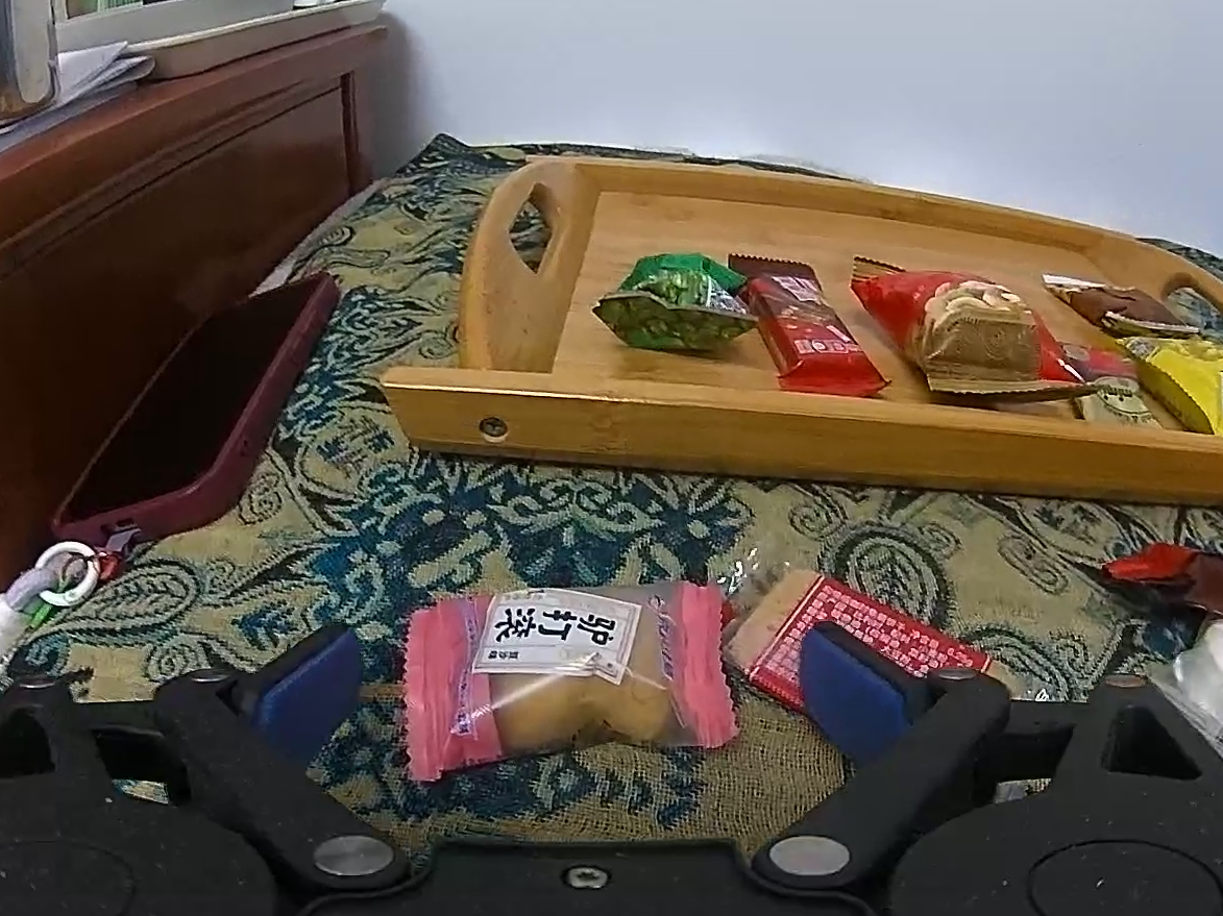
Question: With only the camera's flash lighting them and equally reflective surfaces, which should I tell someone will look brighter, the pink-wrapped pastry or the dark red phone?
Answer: the pink-wrapped pastry

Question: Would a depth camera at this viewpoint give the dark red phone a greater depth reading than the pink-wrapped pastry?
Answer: yes

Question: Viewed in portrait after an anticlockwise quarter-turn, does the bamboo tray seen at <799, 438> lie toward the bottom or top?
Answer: top

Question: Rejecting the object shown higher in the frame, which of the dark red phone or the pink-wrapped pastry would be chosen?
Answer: the pink-wrapped pastry

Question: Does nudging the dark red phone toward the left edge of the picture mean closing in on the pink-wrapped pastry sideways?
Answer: no

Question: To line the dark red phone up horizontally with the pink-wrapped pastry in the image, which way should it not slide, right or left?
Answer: left

